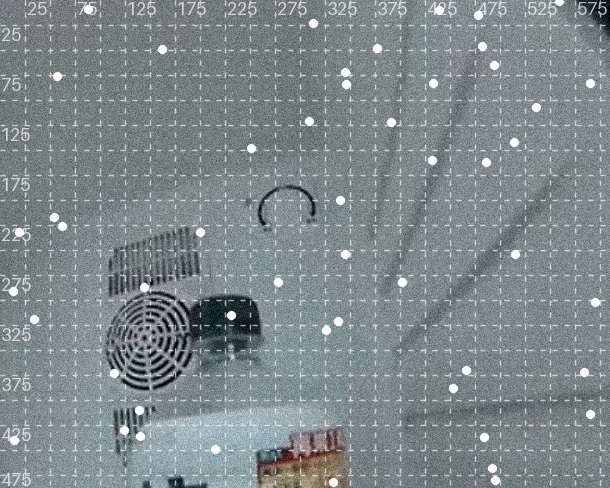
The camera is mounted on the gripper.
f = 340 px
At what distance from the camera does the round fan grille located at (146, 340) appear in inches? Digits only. 9.3
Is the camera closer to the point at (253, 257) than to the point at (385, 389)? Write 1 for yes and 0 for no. 0
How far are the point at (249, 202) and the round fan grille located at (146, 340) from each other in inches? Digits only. 5.6
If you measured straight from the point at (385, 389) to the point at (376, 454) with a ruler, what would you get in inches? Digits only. 1.7
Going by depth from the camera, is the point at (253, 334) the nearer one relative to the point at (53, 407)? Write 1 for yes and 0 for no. 1
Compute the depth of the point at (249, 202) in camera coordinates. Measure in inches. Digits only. 11.6
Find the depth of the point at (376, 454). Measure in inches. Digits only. 7.9
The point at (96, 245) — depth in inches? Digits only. 11.4
